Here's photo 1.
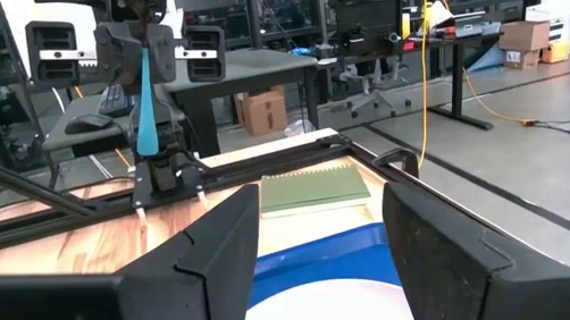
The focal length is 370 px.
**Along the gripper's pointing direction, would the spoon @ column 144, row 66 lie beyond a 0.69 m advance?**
no

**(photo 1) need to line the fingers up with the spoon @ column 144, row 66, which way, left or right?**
left

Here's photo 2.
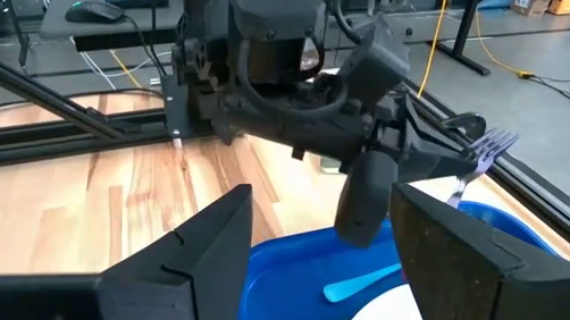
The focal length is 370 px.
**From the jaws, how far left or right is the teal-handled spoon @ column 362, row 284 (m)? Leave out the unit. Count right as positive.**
+0.060

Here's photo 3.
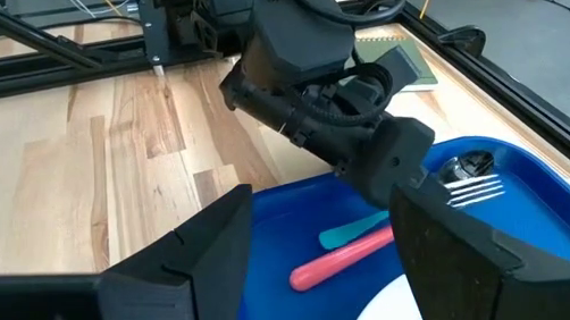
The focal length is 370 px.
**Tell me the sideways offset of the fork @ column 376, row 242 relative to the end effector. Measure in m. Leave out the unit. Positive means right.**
+0.063

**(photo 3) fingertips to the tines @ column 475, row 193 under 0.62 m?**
yes

